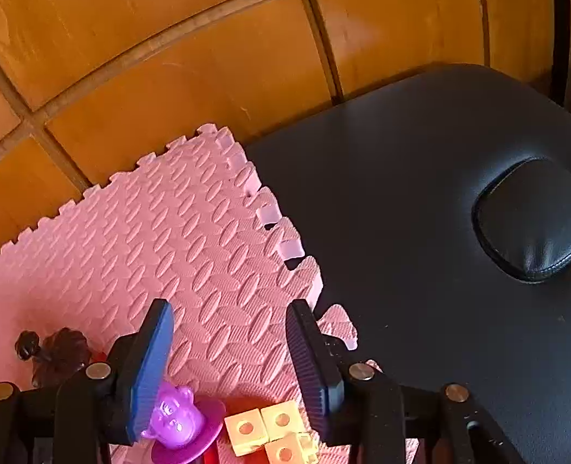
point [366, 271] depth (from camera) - 25.5 centimeters
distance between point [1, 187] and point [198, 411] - 42.6 centimeters
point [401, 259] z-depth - 25.9 centimeters
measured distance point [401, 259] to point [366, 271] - 3.2 centimeters
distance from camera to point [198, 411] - 17.0 centimeters
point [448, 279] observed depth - 23.9 centimeters
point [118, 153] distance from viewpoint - 40.1 centimeters
